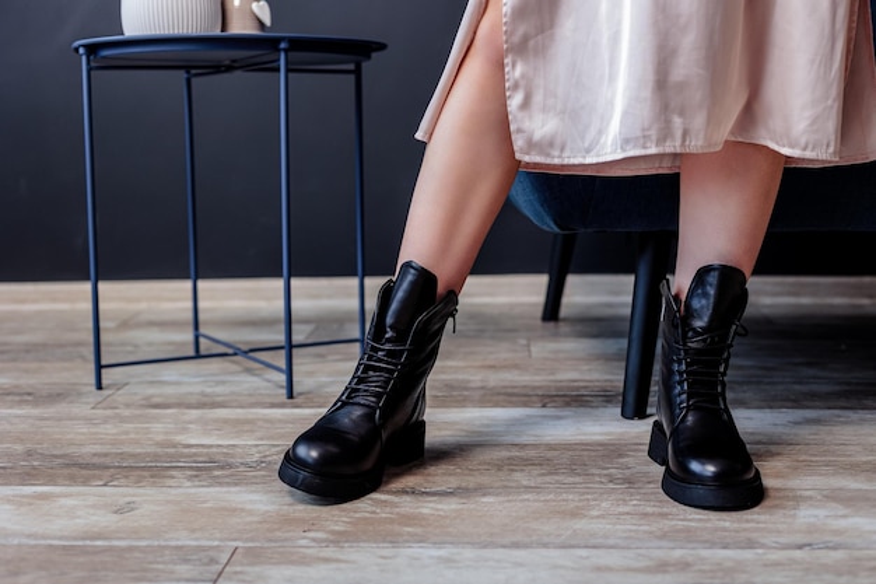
the chair leg at [644, 321] real width (metres): 0.04
the table leg at [286, 223] size along longest axis (metres): 0.45
the round table top major axis length (metres): 0.40
the chair leg at [644, 321] real-world length (metres): 0.23
distance the table leg at [286, 223] to the black leather boot at [701, 397] (metres): 0.60
